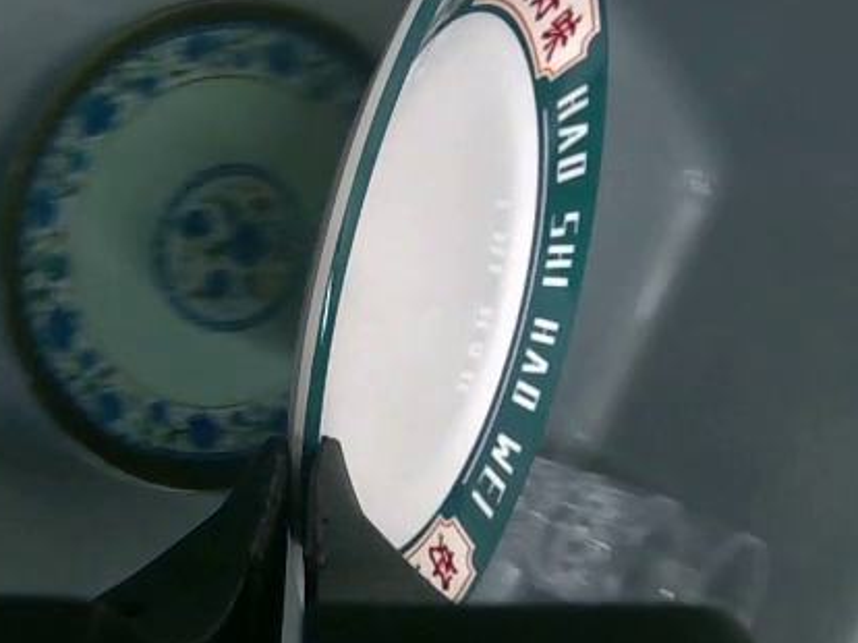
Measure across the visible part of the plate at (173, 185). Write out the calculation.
True span: about 13.2 cm
Edges: (110, 462), (221, 0)
Span in the image = sqrt((221 - 110)^2 + (462 - 0)^2) = 475 px
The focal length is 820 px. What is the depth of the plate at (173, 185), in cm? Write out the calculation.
Depth = focal length * true span / span in the image = 820 * 13.2 / 475 = 22.8 cm
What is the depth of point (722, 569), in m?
0.341
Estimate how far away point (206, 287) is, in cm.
25.7
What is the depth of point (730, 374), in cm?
36.7
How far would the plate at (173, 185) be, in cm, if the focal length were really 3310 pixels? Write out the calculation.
Depth = focal length * true span / span in the image = 3310 * 13.2 / 475 = 92.0 cm
